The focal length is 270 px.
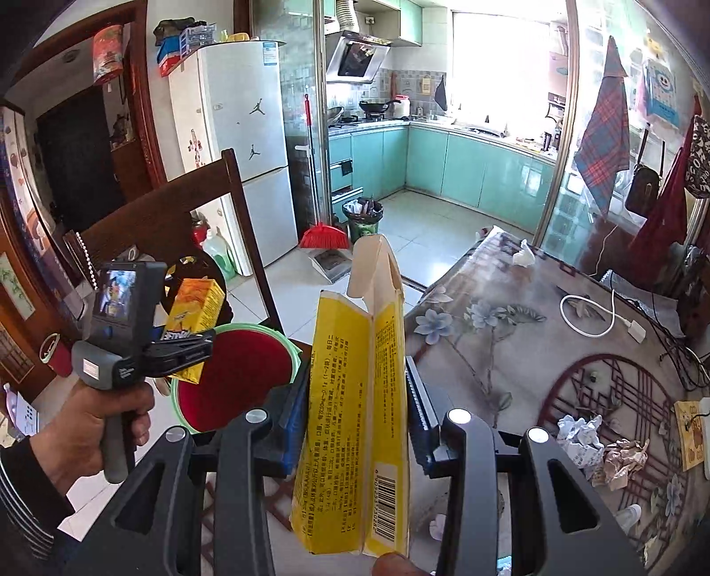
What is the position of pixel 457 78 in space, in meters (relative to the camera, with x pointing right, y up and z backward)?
(1.087, 2.358, -2.053)

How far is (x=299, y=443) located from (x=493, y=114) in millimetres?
3129

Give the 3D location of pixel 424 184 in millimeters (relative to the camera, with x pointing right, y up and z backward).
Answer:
(716, 1206, -2641)

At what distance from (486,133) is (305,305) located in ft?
7.66

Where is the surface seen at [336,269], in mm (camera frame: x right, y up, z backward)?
(-123, 187, -1720)

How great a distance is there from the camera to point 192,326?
28.6 centimetres

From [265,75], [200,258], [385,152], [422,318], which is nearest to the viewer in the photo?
[422,318]

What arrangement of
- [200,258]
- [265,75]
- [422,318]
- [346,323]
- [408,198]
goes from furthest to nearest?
[408,198], [265,75], [200,258], [422,318], [346,323]

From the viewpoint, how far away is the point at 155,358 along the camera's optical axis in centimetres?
17.9

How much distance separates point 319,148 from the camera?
1.41 meters

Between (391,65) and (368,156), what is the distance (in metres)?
1.63

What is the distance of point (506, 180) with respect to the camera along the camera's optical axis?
2045 millimetres

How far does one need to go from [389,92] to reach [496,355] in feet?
11.21

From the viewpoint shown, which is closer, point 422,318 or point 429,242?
point 422,318

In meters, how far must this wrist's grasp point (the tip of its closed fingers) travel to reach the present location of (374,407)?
0.03

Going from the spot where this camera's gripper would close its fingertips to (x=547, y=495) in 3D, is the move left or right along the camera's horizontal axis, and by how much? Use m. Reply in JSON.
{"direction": "right", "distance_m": 0.045}

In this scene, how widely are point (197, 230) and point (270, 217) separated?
0.51m

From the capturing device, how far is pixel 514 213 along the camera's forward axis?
2173 millimetres

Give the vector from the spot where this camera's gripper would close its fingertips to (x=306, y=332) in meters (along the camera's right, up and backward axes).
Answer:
(-0.251, -0.135, -1.239)

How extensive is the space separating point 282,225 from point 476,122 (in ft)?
7.28

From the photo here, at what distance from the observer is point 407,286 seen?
161.2 cm

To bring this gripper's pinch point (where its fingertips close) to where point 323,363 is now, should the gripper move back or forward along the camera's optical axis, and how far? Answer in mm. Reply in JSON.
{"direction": "back", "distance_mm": 29}

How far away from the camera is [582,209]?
29.55 inches

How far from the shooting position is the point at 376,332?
0.377 feet

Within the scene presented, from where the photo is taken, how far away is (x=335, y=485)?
0.08 metres

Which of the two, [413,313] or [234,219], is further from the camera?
[234,219]

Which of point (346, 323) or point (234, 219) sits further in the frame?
point (234, 219)
